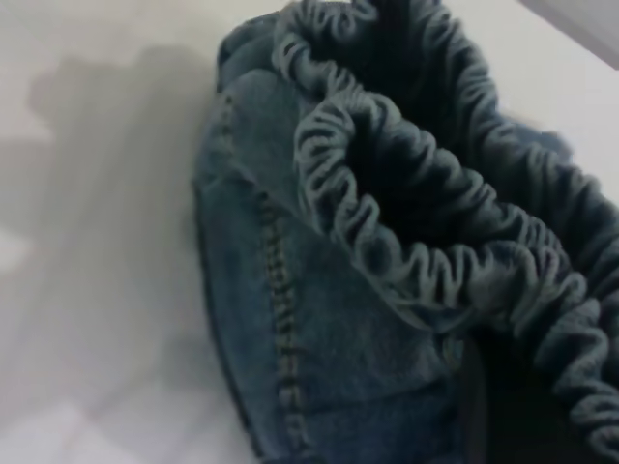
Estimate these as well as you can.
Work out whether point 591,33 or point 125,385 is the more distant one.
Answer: point 591,33
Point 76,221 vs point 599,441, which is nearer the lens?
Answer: point 599,441
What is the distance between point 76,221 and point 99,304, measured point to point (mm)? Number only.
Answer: 39
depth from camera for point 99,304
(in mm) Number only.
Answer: 271
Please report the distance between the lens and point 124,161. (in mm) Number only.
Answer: 285
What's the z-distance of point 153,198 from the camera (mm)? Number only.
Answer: 292
